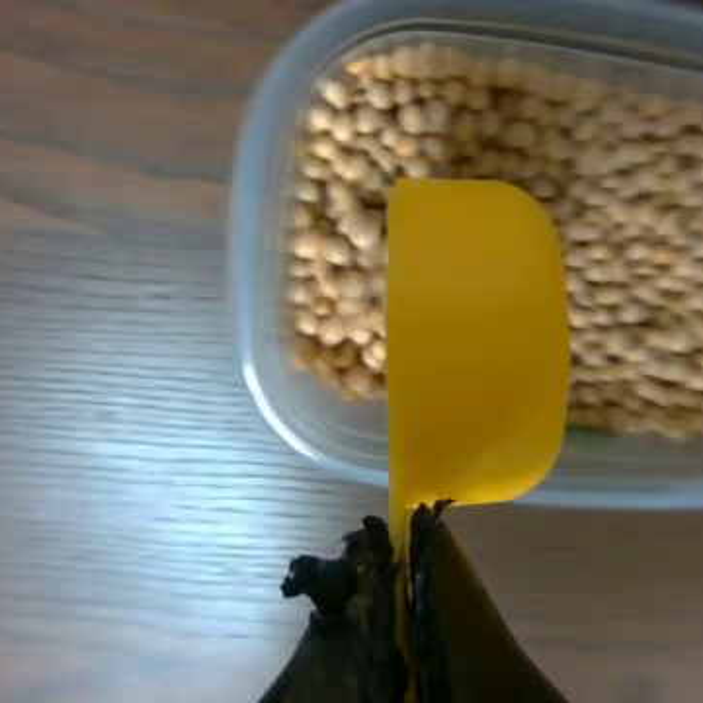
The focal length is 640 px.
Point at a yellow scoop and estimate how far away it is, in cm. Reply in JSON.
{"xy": [477, 289], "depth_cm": 10.9}
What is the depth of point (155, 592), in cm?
25.7
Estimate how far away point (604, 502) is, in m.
0.172
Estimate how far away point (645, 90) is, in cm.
15.5
